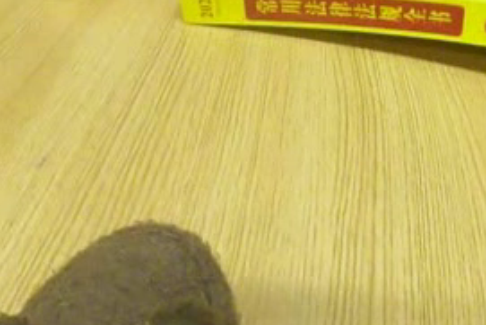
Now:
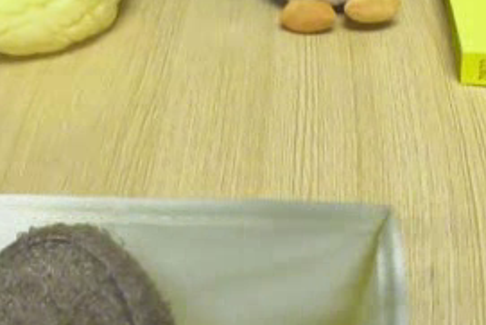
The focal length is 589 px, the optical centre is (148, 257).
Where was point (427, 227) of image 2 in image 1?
[63, 124]
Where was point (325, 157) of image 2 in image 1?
[2, 73]
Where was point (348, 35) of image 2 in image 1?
out of view
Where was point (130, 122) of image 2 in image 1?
out of view
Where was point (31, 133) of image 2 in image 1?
out of view
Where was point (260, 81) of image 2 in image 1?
out of view
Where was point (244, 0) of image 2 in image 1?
out of view
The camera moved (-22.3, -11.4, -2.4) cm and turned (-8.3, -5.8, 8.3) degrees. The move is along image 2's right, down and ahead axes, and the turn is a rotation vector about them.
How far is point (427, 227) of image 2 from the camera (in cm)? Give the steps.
In image 1: (63, 124)
Lens distortion: too large to triangulate
Depth ≈ 36.7 cm
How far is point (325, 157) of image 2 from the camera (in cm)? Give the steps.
In image 1: (2, 73)
Lens distortion: too large to triangulate
Depth ≈ 41.5 cm
